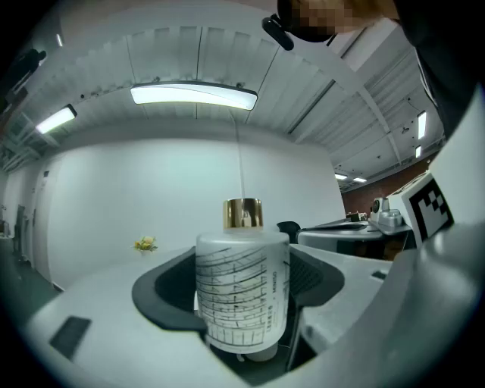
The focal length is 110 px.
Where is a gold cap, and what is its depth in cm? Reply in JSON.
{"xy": [243, 212], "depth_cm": 7.9}
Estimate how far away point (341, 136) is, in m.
1.743
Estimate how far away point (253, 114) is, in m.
1.436
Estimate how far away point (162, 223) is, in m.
0.901
